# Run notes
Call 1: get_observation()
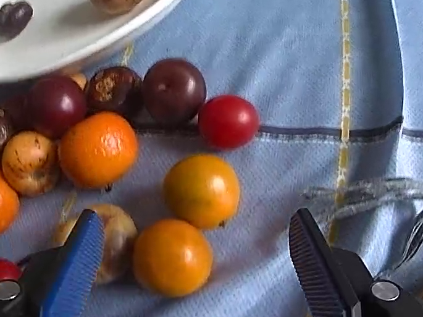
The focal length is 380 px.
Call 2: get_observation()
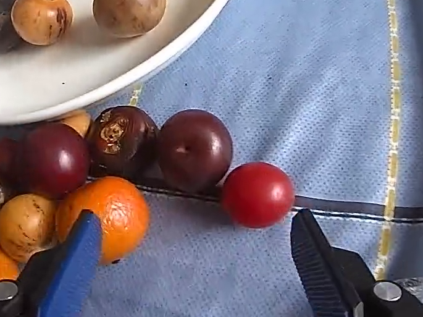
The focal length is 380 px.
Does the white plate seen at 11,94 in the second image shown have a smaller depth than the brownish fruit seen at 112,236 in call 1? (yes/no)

No

